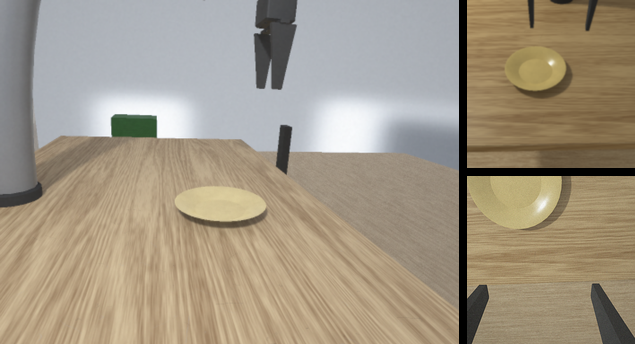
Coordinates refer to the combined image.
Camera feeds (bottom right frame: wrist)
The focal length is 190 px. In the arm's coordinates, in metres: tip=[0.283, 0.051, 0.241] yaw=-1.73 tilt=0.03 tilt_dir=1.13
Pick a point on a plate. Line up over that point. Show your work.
Plate: pixel (515, 198)
Where the gripper would land: (547, 227)
Gap right in the image ≈ -0.055 m
Gap up in the image ≈ 0.053 m
Image right, in the arm's axes = (cos(yaw), sin(yaw)) = (cos(-1.73), sin(-1.73)) = (-0.159, -0.987)
Image up, in the arm's axes = (-sin(yaw), cos(yaw)) = (0.987, -0.159)
Move = gap right × image right + gap up × image up = -0.055 × (-0.159, -0.987) + 0.053 × (0.987, -0.159) = (0.061, 0.046) m
Target = tip + move = (0.283, 0.051) + (0.061, 0.046) = (0.344, 0.097) m
Length of the move = √(0.061² + 0.046²) = 0.076 m
Lined up before the move (within 0.02 m)? 0.076 ≥ 0.02, so no
